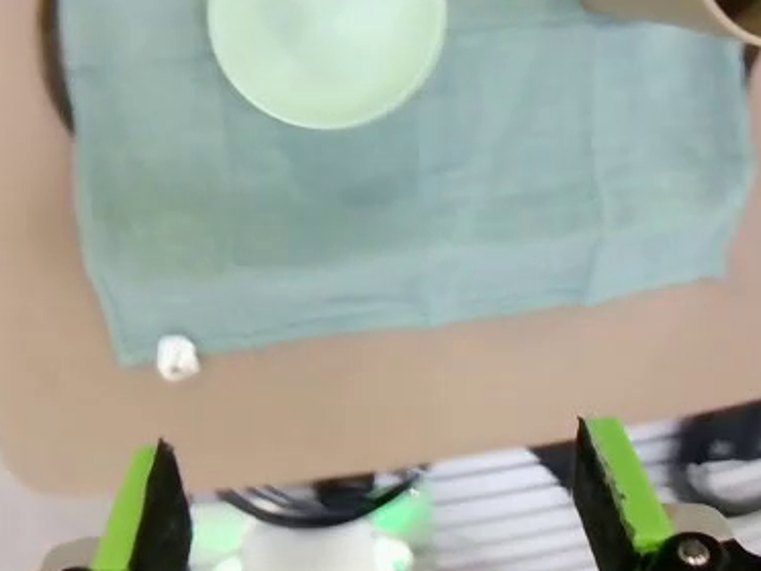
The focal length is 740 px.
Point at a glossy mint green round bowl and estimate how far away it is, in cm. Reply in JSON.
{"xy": [326, 3], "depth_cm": 36.5}
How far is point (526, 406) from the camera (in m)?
0.494
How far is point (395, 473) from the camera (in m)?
0.637
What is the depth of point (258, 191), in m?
0.418
